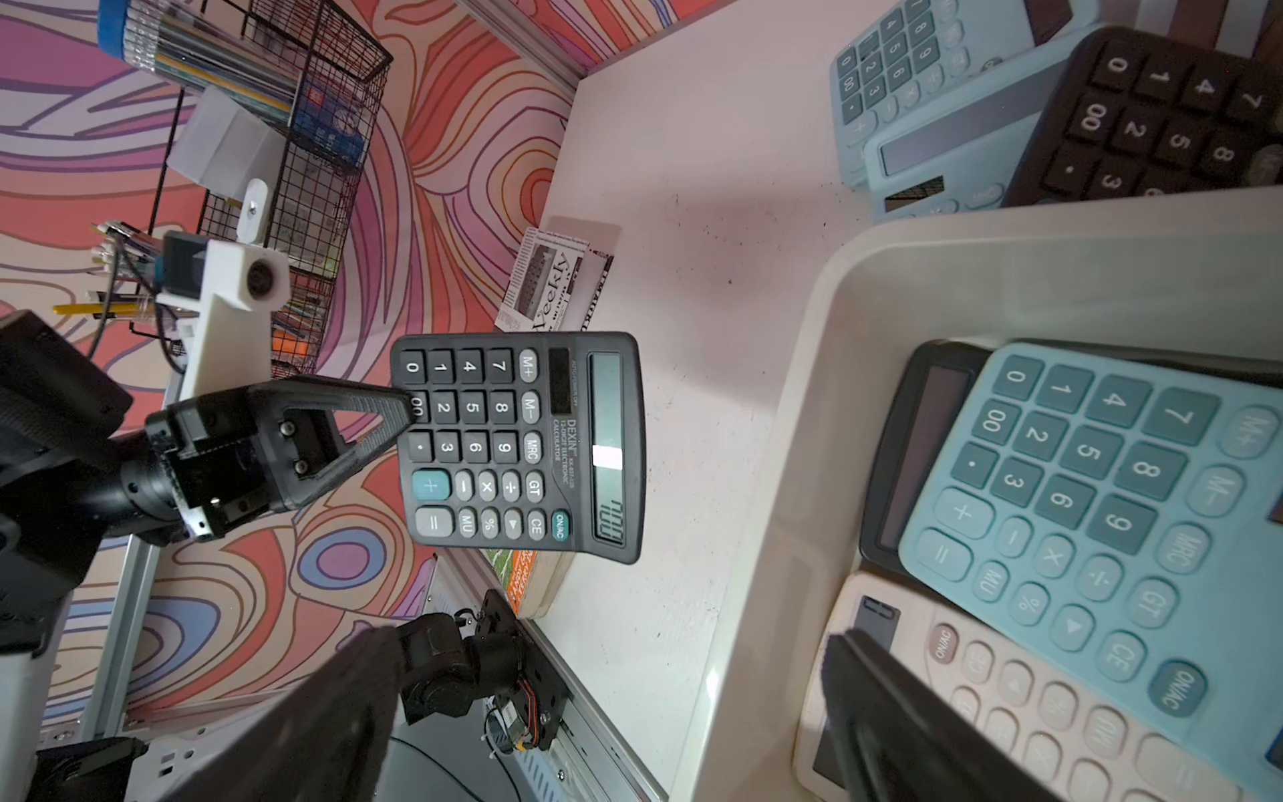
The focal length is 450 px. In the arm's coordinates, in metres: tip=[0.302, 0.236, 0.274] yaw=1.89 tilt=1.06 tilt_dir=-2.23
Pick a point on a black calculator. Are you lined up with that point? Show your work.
Black calculator: at (523, 441)
Spot straight below the gripper: (913, 609)
Offset right in the picture: about -0.146 m
Offset up in the picture: about 0.084 m
Picture right, in the arm's axes = (cos(yaw), sin(yaw)) = (cos(1.89), sin(1.89)) = (-0.314, 0.949)
Picture up, in the arm's axes = (-sin(yaw), cos(yaw)) = (-0.949, -0.314)
Move = offset right * picture right + offset up * picture up = -0.146 * (-0.314, 0.949) + 0.084 * (-0.949, -0.314) = (-0.034, -0.165) m
New position = tip + move = (0.302, 0.236) + (-0.034, -0.165) = (0.268, 0.071) m
Distance to move = sqrt((-0.034)^2 + (-0.165)^2) = 0.168 m
Lined up (within 0.02 m)? 0.168 >= 0.02, so no
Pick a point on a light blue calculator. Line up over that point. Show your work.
Light blue calculator: at (1093, 527)
Spot straight below the gripper: (913, 609)
Offset right in the picture: about 0.076 m
Offset up in the picture: about 0.034 m
Picture right, in the arm's axes = (cos(yaw), sin(yaw)) = (cos(1.89), sin(1.89)) = (-0.314, 0.949)
Picture up, in the arm's axes = (-sin(yaw), cos(yaw)) = (-0.949, -0.314)
Move = offset right * picture right + offset up * picture up = 0.076 * (-0.314, 0.949) + 0.034 * (-0.949, -0.314) = (-0.056, 0.061) m
New position = tip + move = (0.302, 0.236) + (-0.056, 0.061) = (0.246, 0.297) m
Distance to move = sqrt((-0.056)^2 + 0.061^2) = 0.083 m
Lined up to begin with (within 0.02 m)? 0.083 >= 0.02, so no
